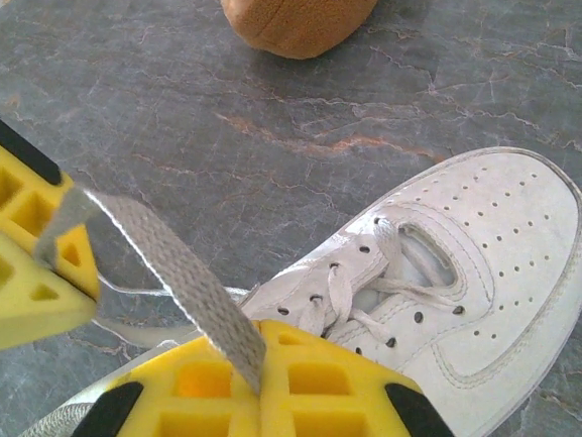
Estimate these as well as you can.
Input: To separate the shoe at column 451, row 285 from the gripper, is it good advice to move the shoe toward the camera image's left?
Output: No.
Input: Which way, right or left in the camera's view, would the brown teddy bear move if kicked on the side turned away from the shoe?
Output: Right.
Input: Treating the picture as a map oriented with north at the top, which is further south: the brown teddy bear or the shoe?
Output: The shoe.
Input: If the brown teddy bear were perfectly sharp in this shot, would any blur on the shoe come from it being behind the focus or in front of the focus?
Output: In front of the focus.
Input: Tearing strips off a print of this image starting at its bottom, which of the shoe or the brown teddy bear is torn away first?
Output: The shoe.
